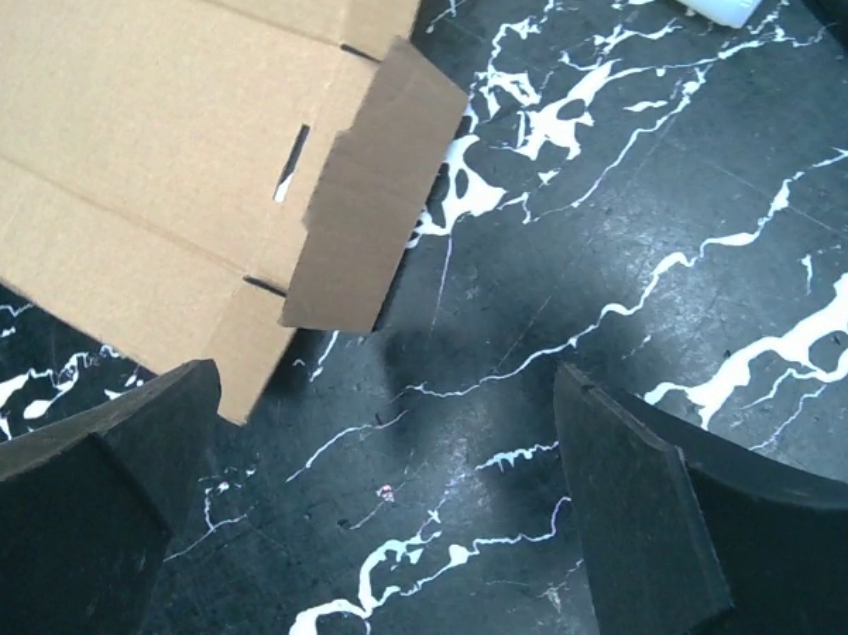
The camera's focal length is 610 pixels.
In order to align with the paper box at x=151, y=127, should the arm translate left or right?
Hmm, left.

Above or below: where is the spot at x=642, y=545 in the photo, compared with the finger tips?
In the photo, the spot at x=642, y=545 is below the finger tips.

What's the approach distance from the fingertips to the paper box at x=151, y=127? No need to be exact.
The paper box at x=151, y=127 is 5 inches ahead.

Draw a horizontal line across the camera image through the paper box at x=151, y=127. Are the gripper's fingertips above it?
No.

